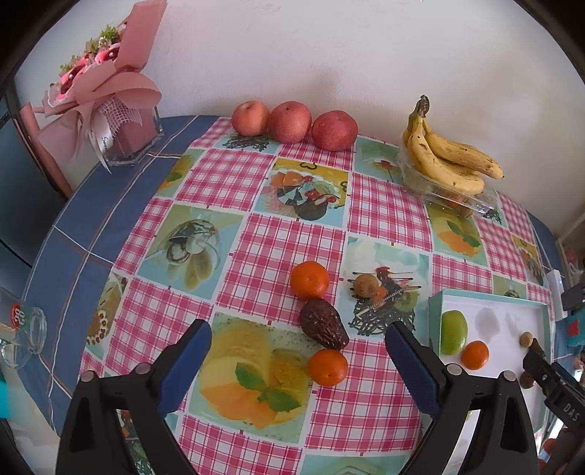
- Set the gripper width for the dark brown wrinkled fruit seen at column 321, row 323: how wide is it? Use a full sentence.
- For the dark brown wrinkled fruit seen at column 321, row 323, the width is 3.3 centimeters.
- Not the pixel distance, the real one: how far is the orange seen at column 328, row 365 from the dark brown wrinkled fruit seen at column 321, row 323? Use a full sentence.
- Going straight from the orange seen at column 328, row 365 to the dark brown wrinkled fruit seen at column 321, row 323 covers 3.8 centimeters.
